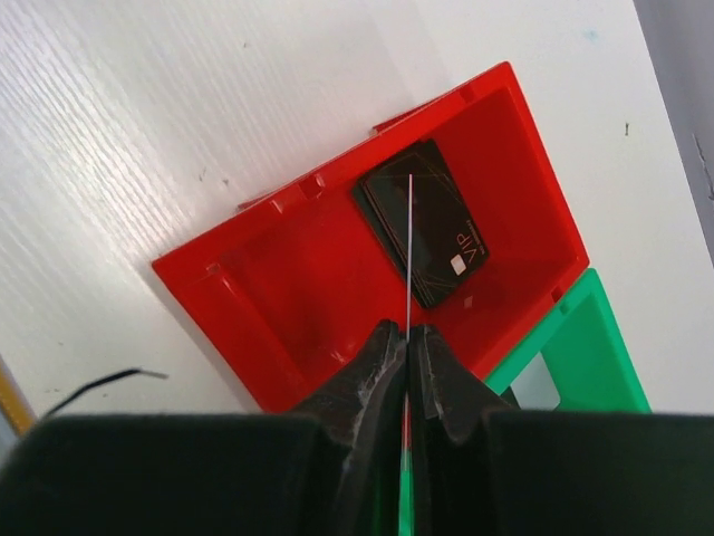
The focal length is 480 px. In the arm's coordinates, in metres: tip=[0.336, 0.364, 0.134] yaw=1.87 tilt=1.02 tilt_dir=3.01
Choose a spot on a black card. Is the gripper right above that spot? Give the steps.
Black card: pixel (442, 230)
Spot straight below the gripper: (279, 302)
Offset right in the picture ~ 0.095 m
Offset up in the picture ~ 0.041 m
Picture right, in the arm's axes = (cos(yaw), sin(yaw)) = (cos(1.87), sin(1.87)) = (-0.295, 0.956)
Picture up, in the arm's axes = (-sin(yaw), cos(yaw)) = (-0.956, -0.295)
Move = offset right * picture right + offset up * picture up = 0.095 * (-0.295, 0.956) + 0.041 * (-0.956, -0.295) = (-0.067, 0.079) m
New position = tip + move = (0.336, 0.364) + (-0.067, 0.079) = (0.269, 0.443) m
Distance to move = sqrt((-0.067)**2 + 0.079**2) = 0.104 m
Lined up (within 0.02 m)? 0.104 >= 0.02, so no
